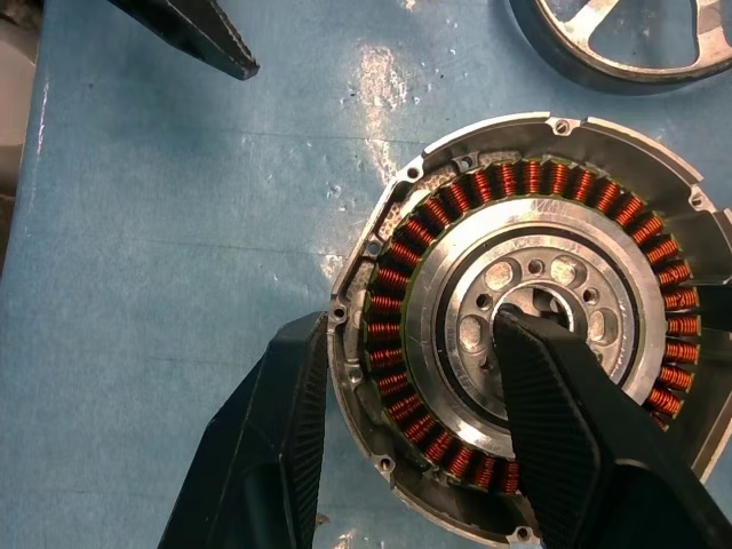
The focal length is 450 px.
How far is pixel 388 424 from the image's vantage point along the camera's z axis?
0.371ft

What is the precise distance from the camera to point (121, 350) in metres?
0.131

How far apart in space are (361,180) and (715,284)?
92mm

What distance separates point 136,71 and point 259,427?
12.3cm

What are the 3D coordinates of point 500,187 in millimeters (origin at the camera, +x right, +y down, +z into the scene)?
(34, -22, 110)

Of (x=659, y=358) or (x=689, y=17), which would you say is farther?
(x=689, y=17)

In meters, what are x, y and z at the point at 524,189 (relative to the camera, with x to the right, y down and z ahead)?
(0.040, -0.021, 0.110)

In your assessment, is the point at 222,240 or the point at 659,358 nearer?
the point at 659,358

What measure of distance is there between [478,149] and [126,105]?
10.5cm

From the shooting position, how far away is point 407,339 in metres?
0.110

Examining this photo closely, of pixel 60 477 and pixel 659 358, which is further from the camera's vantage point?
pixel 60 477

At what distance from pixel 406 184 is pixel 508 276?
33mm

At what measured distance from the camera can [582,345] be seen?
7.8 centimetres

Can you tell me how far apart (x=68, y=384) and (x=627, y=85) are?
18.6 centimetres

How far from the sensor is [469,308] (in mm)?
107

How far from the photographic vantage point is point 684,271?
10.5 cm

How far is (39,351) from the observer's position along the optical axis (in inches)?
5.15

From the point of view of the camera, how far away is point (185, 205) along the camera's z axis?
13.4cm

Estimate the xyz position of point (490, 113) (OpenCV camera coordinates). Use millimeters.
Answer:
(40, -50, 139)

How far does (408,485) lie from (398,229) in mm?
61

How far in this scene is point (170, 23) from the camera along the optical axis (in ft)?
0.312
